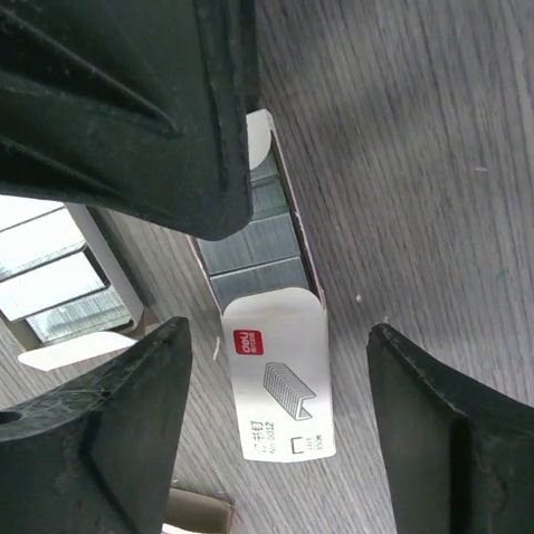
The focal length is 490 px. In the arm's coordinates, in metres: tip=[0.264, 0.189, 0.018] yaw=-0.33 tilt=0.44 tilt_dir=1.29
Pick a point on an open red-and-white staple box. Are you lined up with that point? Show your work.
Open red-and-white staple box: at (266, 257)
Going straight down, the gripper lands at: (277, 332)
Error right in the picture ≈ -0.002 m
Error up in the picture ≈ 0.028 m
Picture right, in the arm's axes = (cos(yaw), sin(yaw)) = (cos(-0.33), sin(-0.33)) = (0.946, -0.324)
Picture up, in the arm's axes = (-sin(yaw), cos(yaw)) = (0.324, 0.946)
Move = error right * picture right + error up * picture up = -0.002 * (0.946, -0.324) + 0.028 * (0.324, 0.946) = (0.007, 0.027) m
Goal = tip + move = (0.264, 0.189) + (0.007, 0.027) = (0.271, 0.216) m
Distance to move = sqrt(0.007^2 + 0.027^2) = 0.028 m
Lined up (within 0.02 m)? 0.028 >= 0.02, so no
